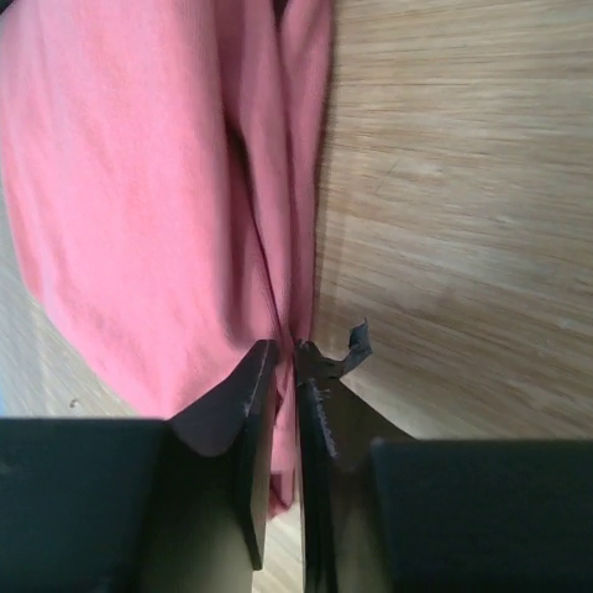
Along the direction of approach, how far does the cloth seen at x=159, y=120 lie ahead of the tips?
Estimated 5.1 centimeters.
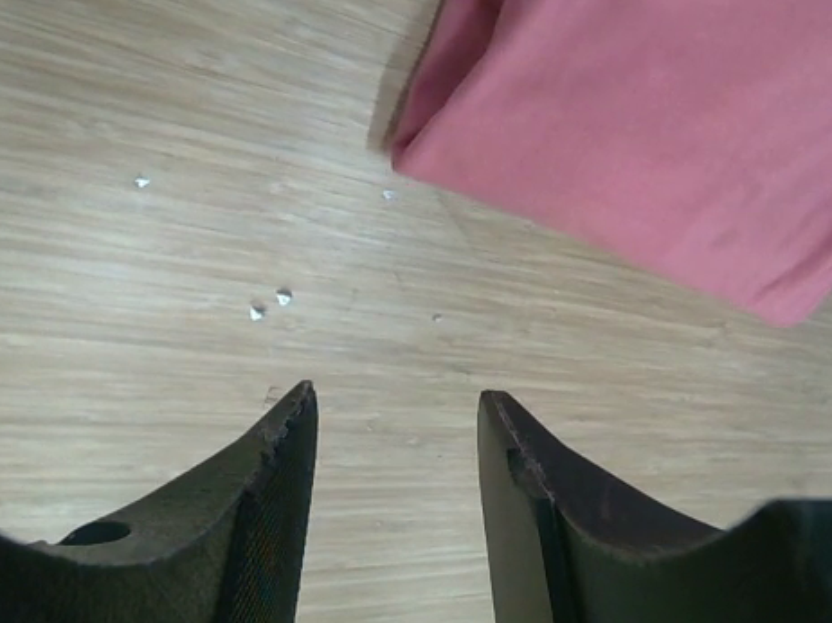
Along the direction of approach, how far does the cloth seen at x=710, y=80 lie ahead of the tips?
Estimated 14.4 centimeters.
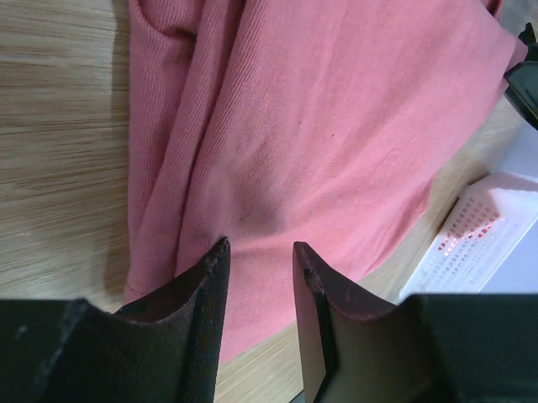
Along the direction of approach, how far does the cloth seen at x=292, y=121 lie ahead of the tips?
Estimated 2.0 centimeters.
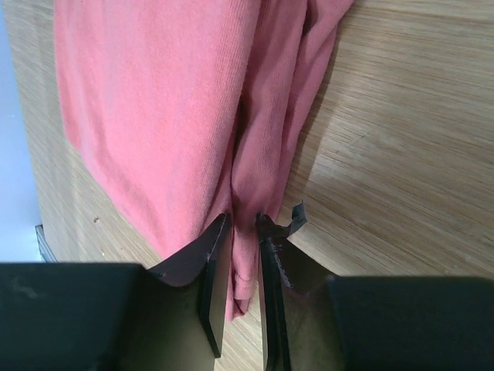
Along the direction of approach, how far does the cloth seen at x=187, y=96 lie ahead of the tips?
Estimated 3.2 centimeters.
